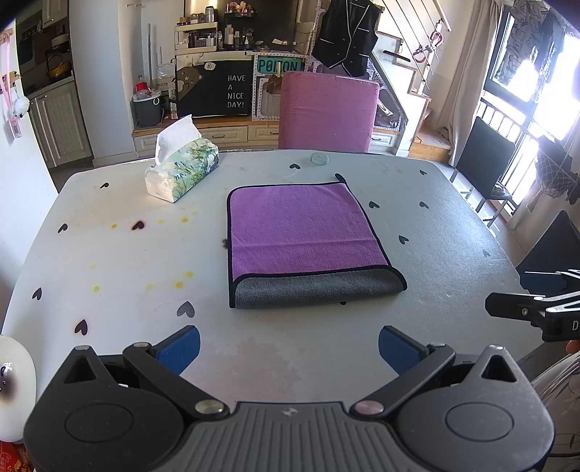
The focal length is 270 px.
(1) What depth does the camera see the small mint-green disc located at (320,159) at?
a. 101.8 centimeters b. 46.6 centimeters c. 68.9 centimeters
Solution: c
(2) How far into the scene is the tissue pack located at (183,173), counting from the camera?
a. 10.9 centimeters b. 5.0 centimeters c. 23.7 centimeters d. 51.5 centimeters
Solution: d
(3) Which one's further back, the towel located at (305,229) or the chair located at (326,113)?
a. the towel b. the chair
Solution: b
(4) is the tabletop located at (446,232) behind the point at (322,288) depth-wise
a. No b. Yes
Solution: b
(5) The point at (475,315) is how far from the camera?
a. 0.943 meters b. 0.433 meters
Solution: b
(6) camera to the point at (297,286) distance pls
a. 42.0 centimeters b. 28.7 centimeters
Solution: a
